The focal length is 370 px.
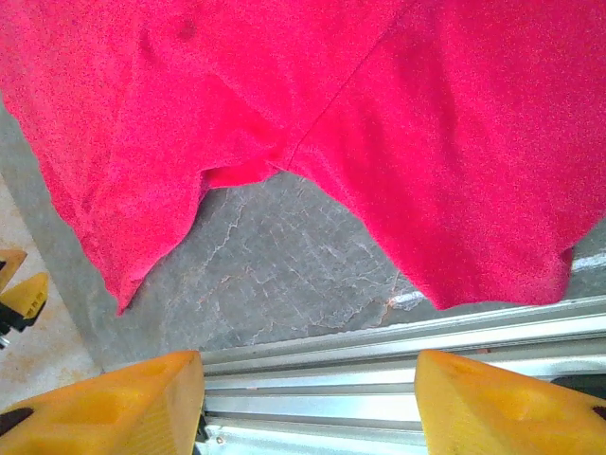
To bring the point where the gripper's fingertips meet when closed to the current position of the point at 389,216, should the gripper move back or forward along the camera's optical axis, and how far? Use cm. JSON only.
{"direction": "forward", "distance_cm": 10.8}

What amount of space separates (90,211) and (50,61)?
6.76 inches

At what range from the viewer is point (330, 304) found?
0.868 ft

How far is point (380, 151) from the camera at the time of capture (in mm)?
194

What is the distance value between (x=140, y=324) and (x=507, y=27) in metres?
0.511

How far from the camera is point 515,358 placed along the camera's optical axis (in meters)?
0.193

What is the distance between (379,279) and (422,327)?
0.038 m

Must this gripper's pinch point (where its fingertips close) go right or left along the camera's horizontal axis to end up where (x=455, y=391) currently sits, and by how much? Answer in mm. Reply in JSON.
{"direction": "right", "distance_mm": 28}

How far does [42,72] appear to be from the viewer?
1.374 ft

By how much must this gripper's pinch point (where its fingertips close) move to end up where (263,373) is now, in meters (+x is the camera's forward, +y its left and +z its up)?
(0.248, 0.040, -0.102)

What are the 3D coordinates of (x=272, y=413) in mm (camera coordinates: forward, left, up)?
(359, 34, -185)

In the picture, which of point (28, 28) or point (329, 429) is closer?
point (329, 429)

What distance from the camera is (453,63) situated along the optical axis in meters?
0.163

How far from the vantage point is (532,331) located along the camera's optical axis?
7.14 inches

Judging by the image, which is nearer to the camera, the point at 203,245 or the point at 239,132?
the point at 239,132

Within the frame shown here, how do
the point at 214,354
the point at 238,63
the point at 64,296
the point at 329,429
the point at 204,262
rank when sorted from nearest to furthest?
1. the point at 238,63
2. the point at 329,429
3. the point at 204,262
4. the point at 214,354
5. the point at 64,296

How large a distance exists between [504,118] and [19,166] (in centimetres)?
69.0

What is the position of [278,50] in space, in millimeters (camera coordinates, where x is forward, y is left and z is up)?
(205, 16, 96)

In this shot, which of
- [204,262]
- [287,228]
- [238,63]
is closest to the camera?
[238,63]

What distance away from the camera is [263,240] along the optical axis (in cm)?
28.5

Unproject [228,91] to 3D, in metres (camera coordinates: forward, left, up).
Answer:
(0.237, 0.050, 0.085)

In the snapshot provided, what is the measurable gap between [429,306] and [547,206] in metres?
0.086

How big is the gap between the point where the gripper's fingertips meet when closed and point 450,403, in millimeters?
35

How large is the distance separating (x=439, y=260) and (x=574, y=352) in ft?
0.243

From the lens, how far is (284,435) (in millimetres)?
348

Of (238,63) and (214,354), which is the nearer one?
(238,63)

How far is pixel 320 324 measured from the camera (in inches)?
10.94
